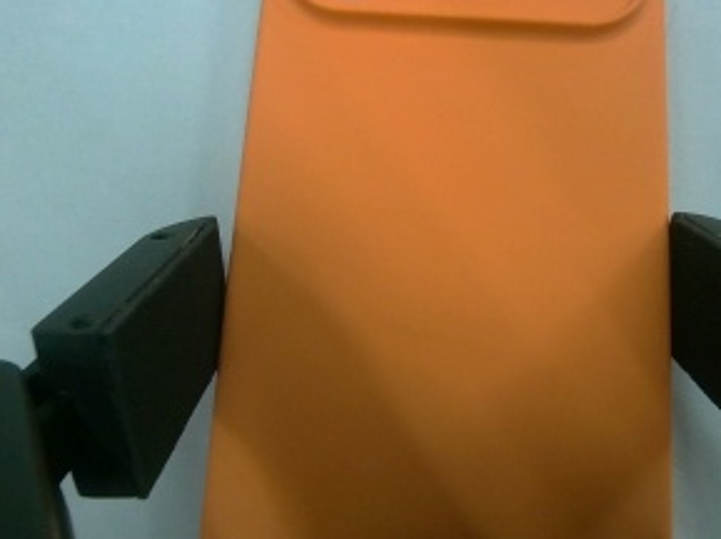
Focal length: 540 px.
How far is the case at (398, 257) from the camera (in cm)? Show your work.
Real size ≈ 6.7 cm
Endpoints: (233, 257), (667, 257)
Apparent size = 667 - 233 = 434 px
Depth = focal length · real size / apparent size = 540 · 6.7 / 434 = 8.3 cm
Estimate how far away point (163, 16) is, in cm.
11.1
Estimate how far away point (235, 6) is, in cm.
11.1
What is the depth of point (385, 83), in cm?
8.8
